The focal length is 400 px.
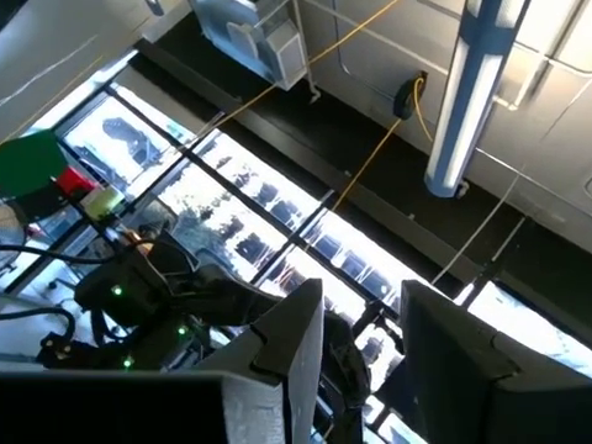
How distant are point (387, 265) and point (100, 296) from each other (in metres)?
3.188

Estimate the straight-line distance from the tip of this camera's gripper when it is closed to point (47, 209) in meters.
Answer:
3.084

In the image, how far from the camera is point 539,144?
2646 mm

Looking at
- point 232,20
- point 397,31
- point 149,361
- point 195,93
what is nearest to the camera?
point 149,361

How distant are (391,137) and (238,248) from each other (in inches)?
68.98

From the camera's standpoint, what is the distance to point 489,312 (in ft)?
10.346

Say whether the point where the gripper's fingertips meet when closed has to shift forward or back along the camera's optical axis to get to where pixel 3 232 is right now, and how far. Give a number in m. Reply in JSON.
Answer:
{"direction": "forward", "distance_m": 2.219}

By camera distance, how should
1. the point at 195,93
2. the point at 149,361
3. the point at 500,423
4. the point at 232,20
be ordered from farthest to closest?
the point at 195,93
the point at 232,20
the point at 149,361
the point at 500,423

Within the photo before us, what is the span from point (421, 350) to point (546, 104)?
2.866 m

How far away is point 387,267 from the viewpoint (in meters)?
3.423

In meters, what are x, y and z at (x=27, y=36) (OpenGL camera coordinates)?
(-2.218, 1.539, -3.455)

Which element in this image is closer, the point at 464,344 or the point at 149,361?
the point at 464,344

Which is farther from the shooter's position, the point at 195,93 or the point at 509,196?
the point at 195,93

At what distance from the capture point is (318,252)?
11.533 ft

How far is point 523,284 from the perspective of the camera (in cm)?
310.9

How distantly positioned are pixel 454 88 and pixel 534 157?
138.8cm

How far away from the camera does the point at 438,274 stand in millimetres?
3330

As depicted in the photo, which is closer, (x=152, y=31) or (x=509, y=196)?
(x=509, y=196)

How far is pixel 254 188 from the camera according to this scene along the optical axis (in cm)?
379.9

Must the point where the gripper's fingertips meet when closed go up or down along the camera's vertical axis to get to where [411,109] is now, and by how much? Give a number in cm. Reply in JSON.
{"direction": "up", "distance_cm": 93.8}

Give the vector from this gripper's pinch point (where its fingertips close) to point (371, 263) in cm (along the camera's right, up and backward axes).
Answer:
(64.8, -34.1, -334.4)

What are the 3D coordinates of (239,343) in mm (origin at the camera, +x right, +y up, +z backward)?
(-9, -21, -69)

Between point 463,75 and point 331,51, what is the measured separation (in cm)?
199.0

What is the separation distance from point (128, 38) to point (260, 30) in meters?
1.669

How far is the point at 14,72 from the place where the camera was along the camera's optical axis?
3545 millimetres

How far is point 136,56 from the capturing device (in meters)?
4.397

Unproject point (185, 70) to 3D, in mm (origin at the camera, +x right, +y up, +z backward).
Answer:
(-1125, 1548, -4180)
